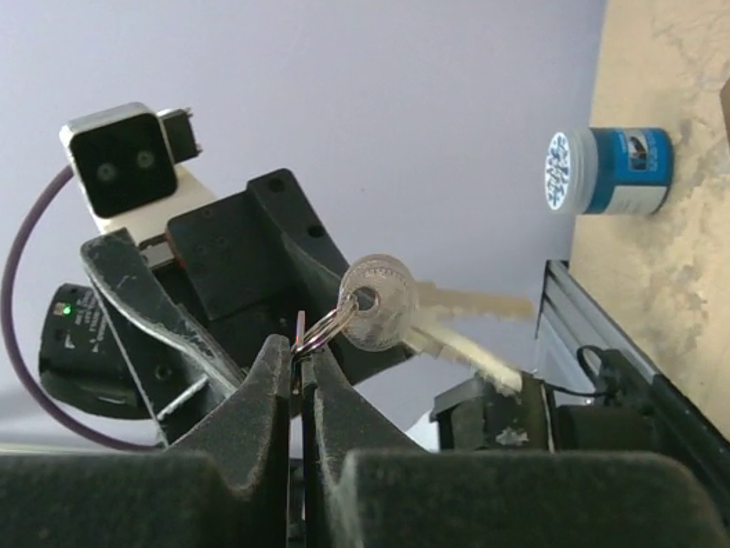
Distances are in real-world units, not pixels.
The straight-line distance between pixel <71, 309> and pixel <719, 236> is 14.8 inches.
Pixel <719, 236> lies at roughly 15.1 inches from the camera.
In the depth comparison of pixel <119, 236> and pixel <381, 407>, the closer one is pixel <119, 236>.
